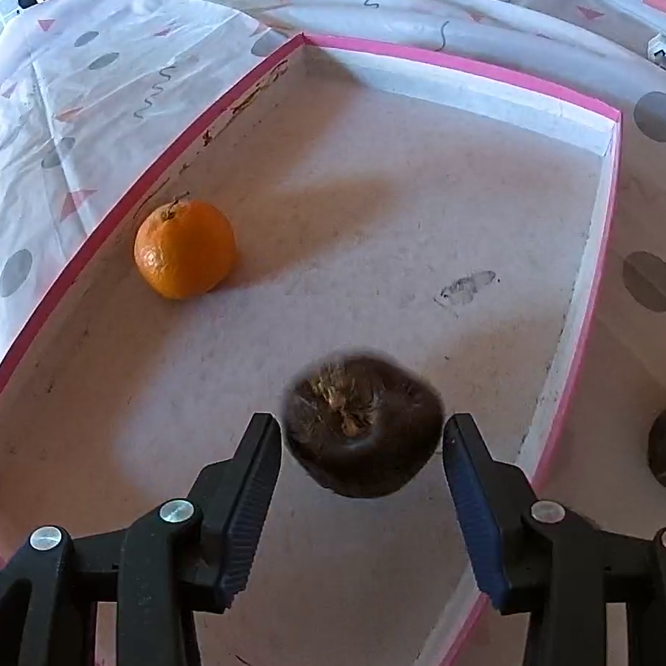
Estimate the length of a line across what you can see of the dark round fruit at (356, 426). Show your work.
Actual size: about 3.7 cm
Endpoints: (309, 474), (410, 373)
Apparent size = sqrt((410 - 309)^2 + (474 - 373)^2) = 143 px
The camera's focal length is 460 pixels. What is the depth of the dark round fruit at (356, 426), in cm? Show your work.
Depth = focal length * actual size / apparent size = 460 * 3.7 / 143 = 11.9 cm
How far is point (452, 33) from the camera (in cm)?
25.2
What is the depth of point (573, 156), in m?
0.20
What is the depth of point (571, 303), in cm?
16.2
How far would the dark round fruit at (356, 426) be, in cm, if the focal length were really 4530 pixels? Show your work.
Depth = focal length * actual size / apparent size = 4530 * 3.7 / 143 = 117.2 cm
